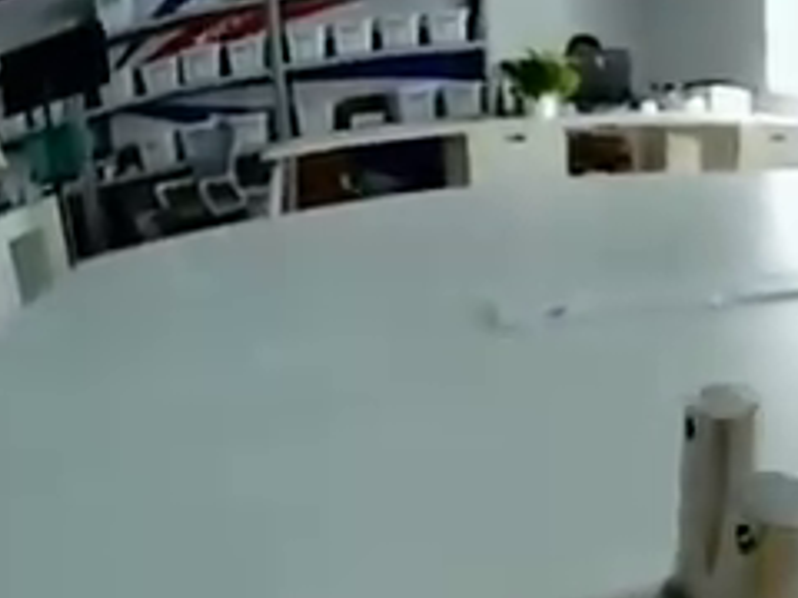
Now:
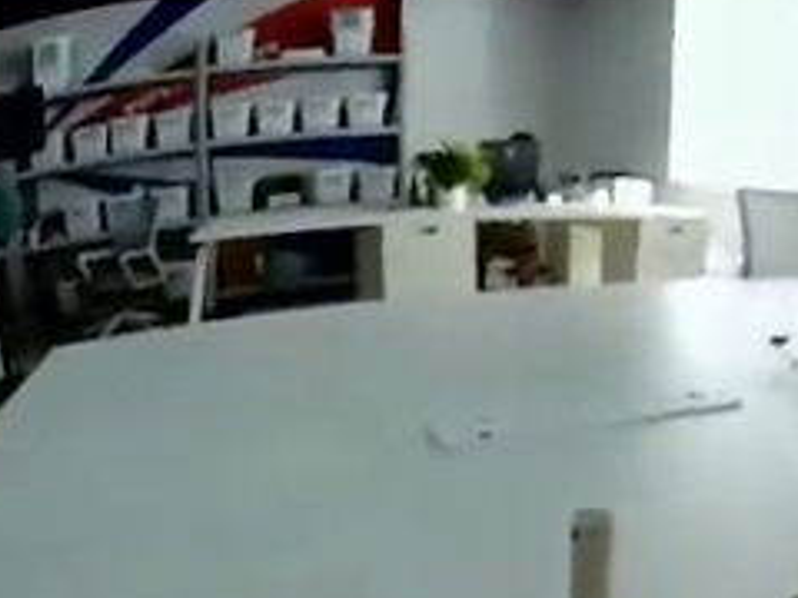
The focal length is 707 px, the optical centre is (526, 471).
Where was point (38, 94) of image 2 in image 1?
[100, 31]
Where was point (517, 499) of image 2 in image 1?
[593, 394]
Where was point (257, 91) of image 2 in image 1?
[332, 13]
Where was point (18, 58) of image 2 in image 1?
out of view
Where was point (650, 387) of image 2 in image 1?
[766, 264]
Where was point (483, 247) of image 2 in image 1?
[576, 156]
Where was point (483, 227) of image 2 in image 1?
[574, 135]
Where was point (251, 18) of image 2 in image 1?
out of view
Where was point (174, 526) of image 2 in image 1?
[128, 442]
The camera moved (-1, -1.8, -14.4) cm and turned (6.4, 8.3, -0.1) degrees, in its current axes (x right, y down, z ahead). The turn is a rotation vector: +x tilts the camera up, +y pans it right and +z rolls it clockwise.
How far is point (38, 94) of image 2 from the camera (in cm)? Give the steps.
In image 1: (100, 31)
Lens distortion: too large to triangulate
Depth ≈ 265.8 cm
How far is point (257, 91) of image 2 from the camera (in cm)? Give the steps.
In image 1: (332, 13)
Lens distortion: too large to triangulate
Depth ≈ 446.3 cm
